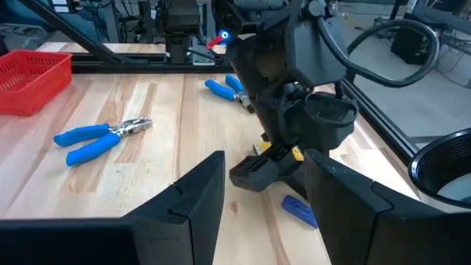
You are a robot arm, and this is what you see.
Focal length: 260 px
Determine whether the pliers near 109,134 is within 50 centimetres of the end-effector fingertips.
Yes
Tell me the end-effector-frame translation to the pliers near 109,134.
Left by 21.9 centimetres, down by 10.4 centimetres, forward by 26.5 centimetres
